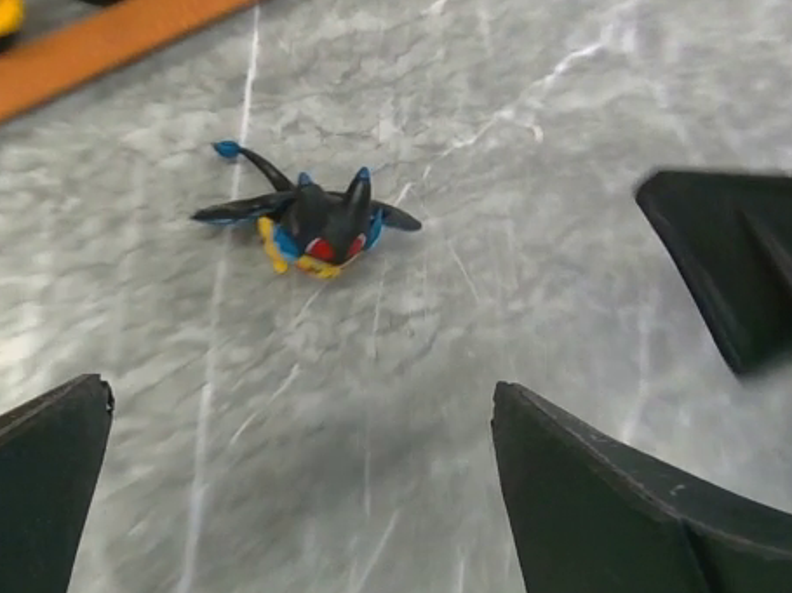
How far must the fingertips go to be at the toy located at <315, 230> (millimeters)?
118
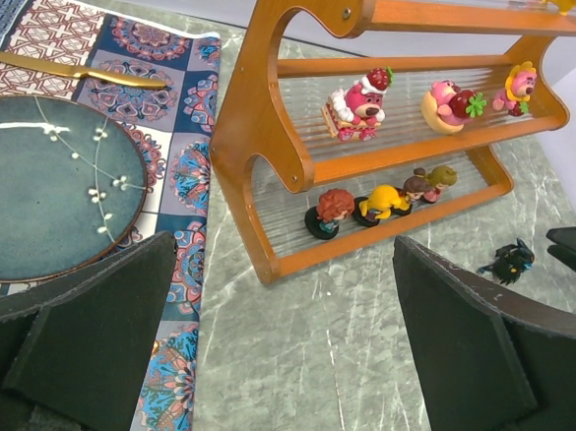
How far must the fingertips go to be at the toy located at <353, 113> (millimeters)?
234
